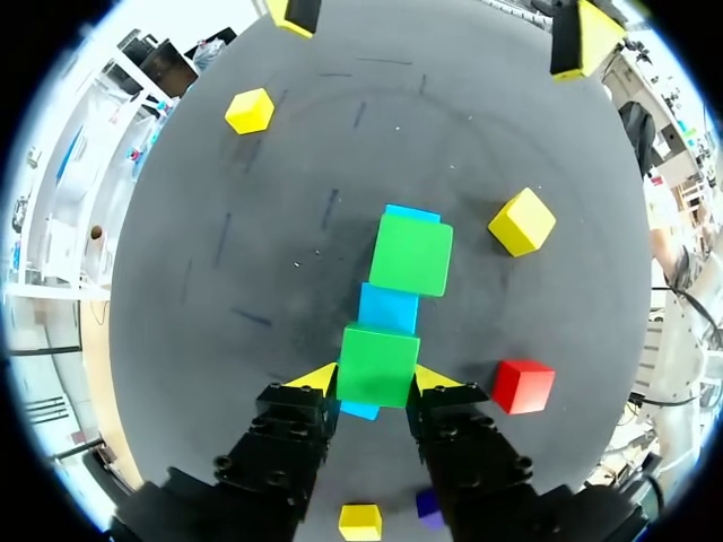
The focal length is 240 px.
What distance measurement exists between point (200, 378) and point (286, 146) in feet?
0.692

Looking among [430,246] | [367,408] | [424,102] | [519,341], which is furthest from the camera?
[424,102]

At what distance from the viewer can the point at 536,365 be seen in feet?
0.418

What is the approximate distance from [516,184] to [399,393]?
17.1cm

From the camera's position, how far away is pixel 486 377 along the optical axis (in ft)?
0.464

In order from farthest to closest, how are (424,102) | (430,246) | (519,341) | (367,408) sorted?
(424,102) > (519,341) > (367,408) > (430,246)

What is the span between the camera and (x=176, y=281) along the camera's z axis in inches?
6.33

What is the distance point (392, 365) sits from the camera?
0.087 meters

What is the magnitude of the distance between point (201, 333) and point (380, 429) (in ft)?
0.521

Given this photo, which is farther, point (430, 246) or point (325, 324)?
point (325, 324)

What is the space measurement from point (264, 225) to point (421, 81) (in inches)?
7.60

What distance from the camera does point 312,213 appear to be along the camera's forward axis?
15.8 cm

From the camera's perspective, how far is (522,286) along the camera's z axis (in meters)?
0.146

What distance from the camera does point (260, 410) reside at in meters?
0.061

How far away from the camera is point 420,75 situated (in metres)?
0.167

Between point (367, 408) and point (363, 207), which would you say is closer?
point (367, 408)

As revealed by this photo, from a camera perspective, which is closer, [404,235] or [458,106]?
[404,235]

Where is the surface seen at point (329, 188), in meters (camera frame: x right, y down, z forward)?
(-0.031, -0.063, 0.159)

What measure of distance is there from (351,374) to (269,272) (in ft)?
0.336

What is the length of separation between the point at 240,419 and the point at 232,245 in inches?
5.61

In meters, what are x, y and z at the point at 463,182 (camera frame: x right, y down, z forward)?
(0.066, -0.068, 0.154)

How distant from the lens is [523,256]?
5.80 inches

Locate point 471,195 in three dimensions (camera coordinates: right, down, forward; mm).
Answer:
(71, -57, 153)
